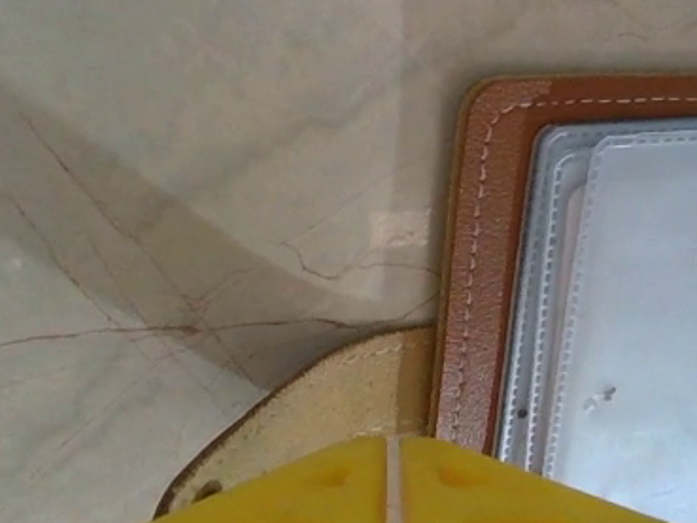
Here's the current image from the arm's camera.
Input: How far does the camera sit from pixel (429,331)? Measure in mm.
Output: Estimated at 121mm.
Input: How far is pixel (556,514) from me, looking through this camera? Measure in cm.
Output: It's 7.1cm away.
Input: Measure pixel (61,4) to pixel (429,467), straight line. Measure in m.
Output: Roughly 0.067m.
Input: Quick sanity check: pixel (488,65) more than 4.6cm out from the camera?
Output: yes
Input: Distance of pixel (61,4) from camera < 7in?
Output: yes
